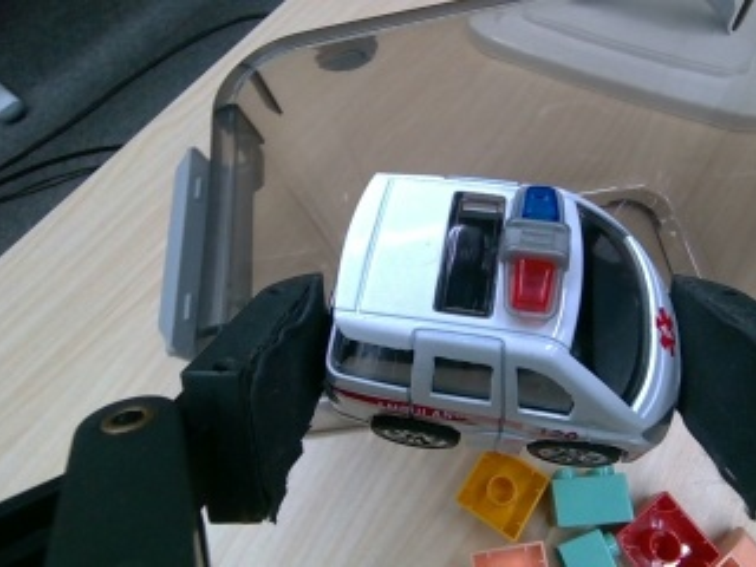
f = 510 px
To fit around the small white toy car, the fingers should spread 2.4 in.
The camera sees the small white toy car at a depth of 3.2 in.
